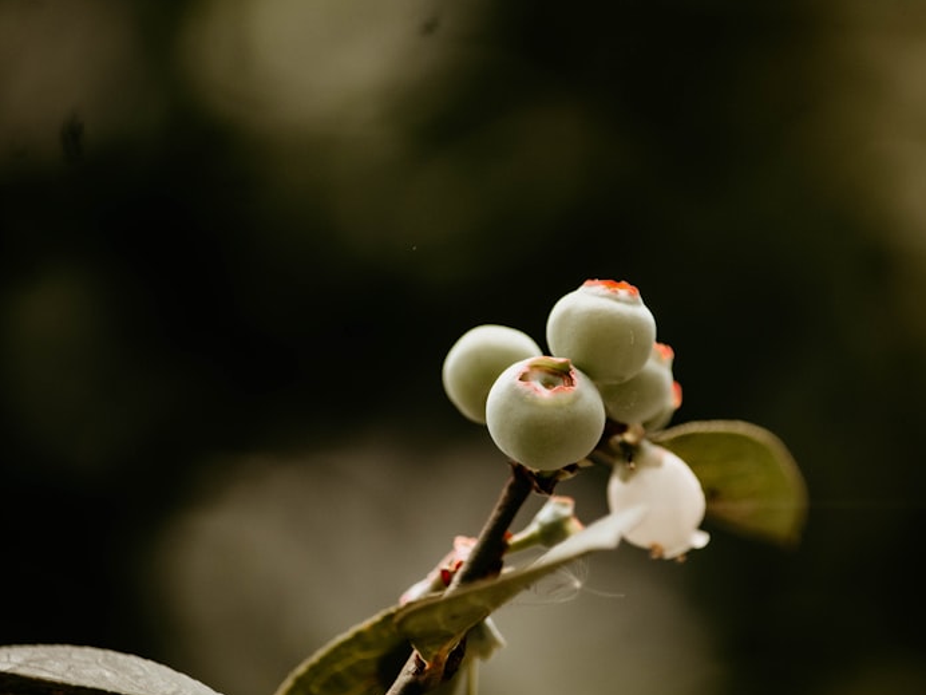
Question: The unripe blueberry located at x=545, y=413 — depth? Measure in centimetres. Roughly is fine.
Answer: Looks like 11 centimetres.

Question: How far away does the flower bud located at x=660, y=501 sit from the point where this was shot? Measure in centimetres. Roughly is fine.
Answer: I'd say 13 centimetres.

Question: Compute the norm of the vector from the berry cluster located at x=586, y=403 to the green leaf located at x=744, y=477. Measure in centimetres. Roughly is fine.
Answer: Looks like 4 centimetres.

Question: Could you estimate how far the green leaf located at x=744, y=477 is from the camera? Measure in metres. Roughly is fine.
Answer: Depth: 0.15 metres.

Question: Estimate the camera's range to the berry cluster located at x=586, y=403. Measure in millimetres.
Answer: Its depth is about 115 millimetres.

